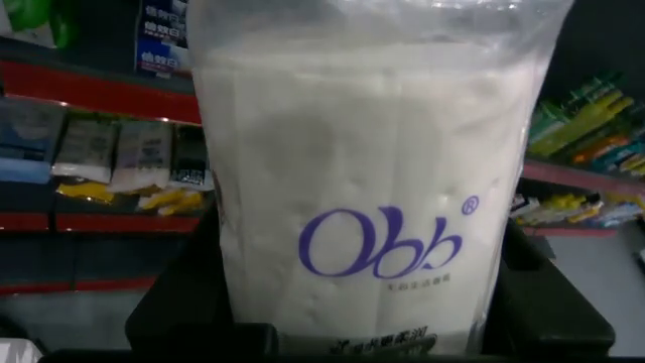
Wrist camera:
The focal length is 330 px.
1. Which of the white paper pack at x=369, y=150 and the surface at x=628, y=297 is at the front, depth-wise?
the white paper pack at x=369, y=150
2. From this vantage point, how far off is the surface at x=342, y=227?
about 0.063 m
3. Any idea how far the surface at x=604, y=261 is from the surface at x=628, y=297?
about 0.276 m
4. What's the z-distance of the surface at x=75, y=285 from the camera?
about 0.936 m
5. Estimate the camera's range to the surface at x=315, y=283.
about 0.068 m
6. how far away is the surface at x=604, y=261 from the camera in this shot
about 2.370 m
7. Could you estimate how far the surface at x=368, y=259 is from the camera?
about 0.065 m
